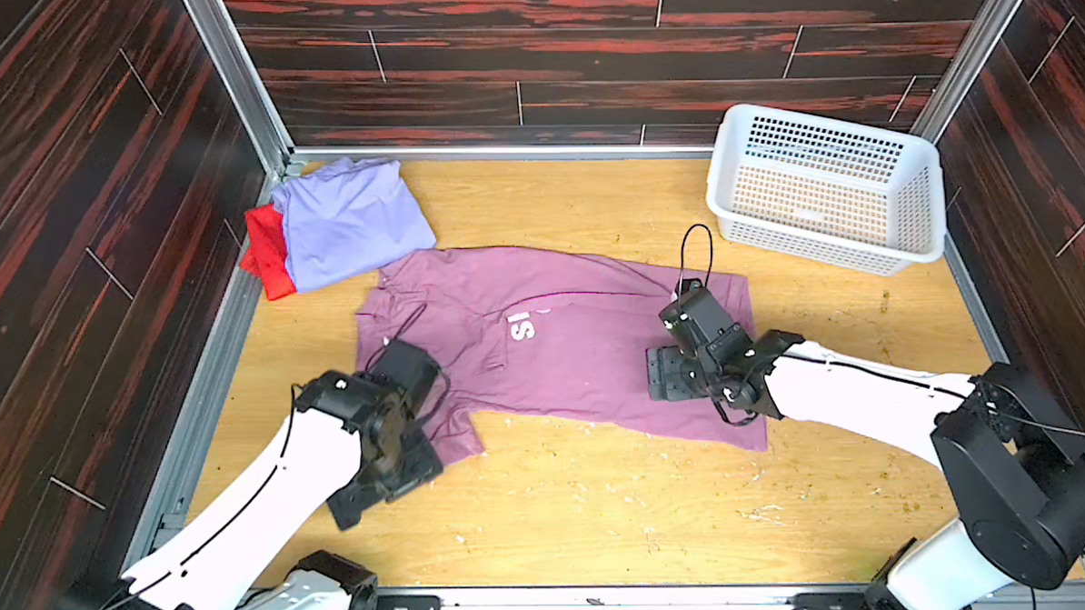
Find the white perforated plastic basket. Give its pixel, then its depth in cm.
(842, 194), 115.9 cm
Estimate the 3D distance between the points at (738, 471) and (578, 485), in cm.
21.0
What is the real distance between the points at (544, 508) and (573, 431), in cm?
10.7
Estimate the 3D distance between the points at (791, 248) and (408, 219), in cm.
61.1
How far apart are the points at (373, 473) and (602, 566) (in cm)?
32.4
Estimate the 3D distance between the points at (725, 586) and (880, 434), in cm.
37.0
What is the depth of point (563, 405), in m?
0.930
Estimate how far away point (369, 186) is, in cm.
106.9
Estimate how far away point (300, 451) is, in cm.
53.1
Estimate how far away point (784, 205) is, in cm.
114.1
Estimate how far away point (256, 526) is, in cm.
47.2
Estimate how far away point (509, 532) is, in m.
0.829
